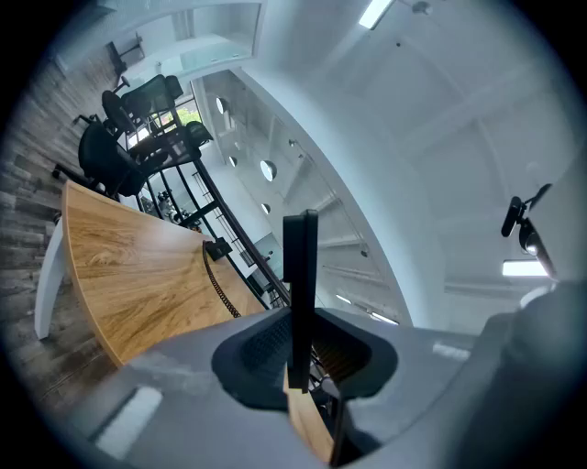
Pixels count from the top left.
From the viewpoint of this photo, the surface at (185, 328) is 23.4 cm away.
Measured from the camera, the surface at (416, 245) is 169.1 cm away.
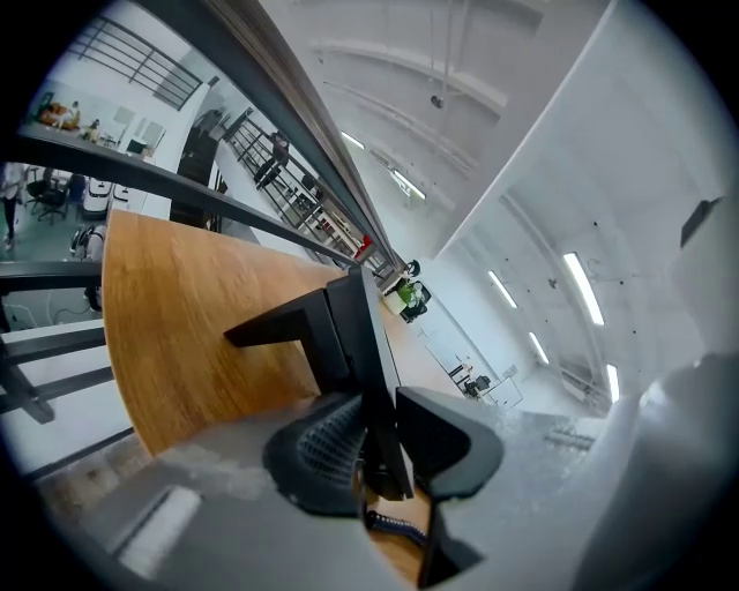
From the viewpoint of this photo, the surface at (449, 293) is 483.8 cm away.
Measured from the camera, the surface at (305, 414) is 6.3 cm away.
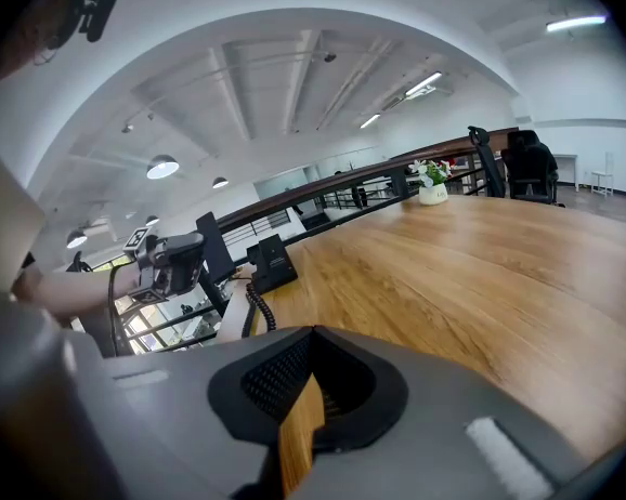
From the viewpoint of this photo, the surface at (441, 170) is 50.8 cm away.
Measured from the camera, the surface at (219, 195) is 495.3 cm away.
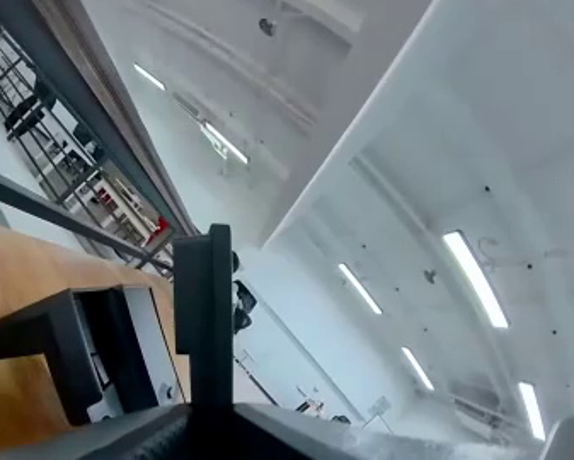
From the viewpoint of this photo, the surface at (329, 135) is 181.6 cm away.
Measured from the camera, the surface at (258, 261) is 529.2 cm away.
